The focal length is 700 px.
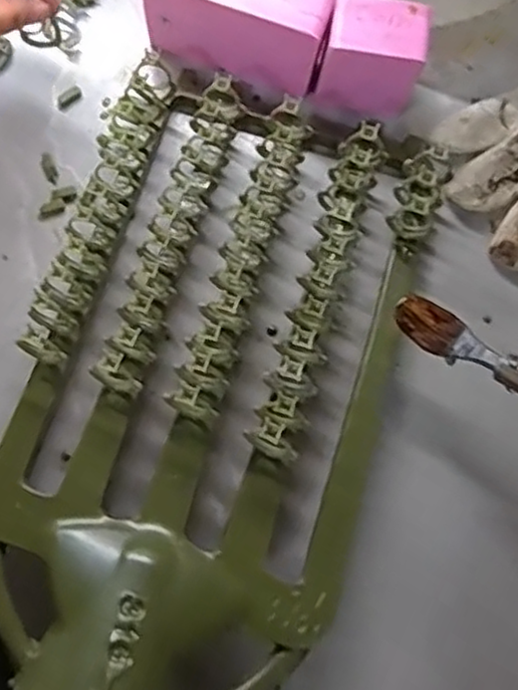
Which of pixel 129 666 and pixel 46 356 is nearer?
pixel 129 666

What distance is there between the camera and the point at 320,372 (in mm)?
406

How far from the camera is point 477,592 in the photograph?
0.40 meters

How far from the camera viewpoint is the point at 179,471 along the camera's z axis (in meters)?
0.36

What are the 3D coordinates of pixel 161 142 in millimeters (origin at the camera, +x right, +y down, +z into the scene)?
(-61, -128, 424)

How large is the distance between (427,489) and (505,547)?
0.161 ft

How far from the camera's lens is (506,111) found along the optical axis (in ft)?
1.42

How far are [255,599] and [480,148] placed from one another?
290 millimetres

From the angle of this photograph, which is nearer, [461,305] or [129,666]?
[129,666]

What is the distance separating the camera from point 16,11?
1.099 feet

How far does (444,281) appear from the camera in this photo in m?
0.42

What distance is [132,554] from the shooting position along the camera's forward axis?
0.34 meters

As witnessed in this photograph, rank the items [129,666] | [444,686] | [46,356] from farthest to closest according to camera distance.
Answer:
[444,686], [46,356], [129,666]

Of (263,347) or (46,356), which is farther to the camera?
(263,347)

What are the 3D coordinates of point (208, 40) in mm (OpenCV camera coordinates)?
(-31, -189, 411)

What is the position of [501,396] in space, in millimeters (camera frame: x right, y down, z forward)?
(136, 27, 412)

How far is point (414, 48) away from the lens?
372 mm

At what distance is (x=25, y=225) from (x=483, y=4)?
11.79 inches

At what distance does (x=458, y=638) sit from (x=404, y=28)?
32.7 centimetres

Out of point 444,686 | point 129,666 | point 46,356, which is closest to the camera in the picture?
point 129,666

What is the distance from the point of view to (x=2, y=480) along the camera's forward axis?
1.137 ft

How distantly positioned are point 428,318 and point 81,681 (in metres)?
0.23

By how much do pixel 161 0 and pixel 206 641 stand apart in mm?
339
